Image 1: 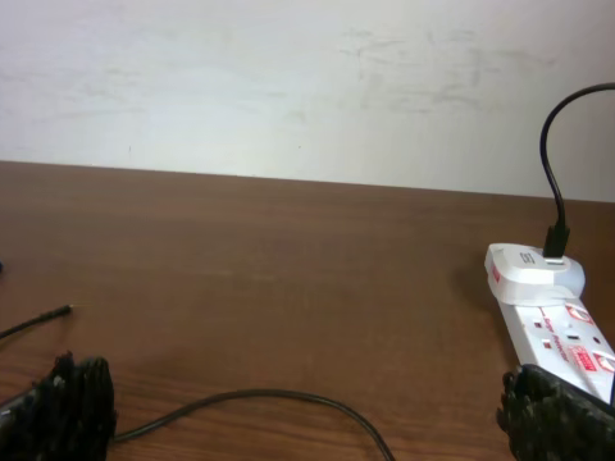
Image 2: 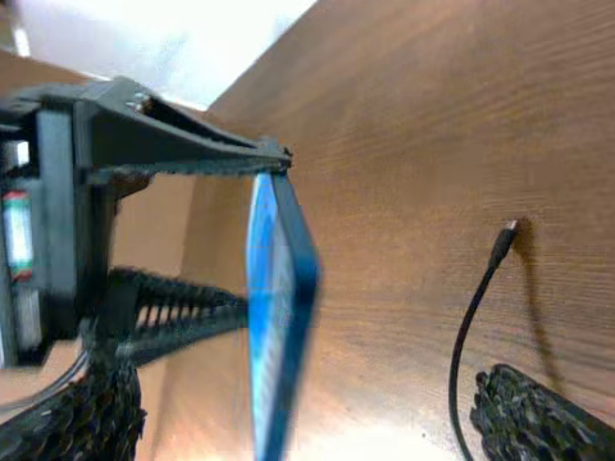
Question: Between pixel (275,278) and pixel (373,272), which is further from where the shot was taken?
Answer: Pixel (373,272).

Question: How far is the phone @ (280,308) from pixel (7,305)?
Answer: 103 millimetres.

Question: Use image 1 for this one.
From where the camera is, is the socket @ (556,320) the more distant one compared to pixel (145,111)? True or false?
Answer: False.

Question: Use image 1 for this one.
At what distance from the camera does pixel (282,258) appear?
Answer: 449 millimetres.

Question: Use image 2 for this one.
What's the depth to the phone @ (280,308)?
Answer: 111 millimetres.

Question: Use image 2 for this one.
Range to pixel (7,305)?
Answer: 145 millimetres.

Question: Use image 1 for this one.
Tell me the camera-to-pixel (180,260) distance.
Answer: 441 millimetres.

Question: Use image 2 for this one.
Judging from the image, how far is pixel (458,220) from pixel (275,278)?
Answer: 201 millimetres.

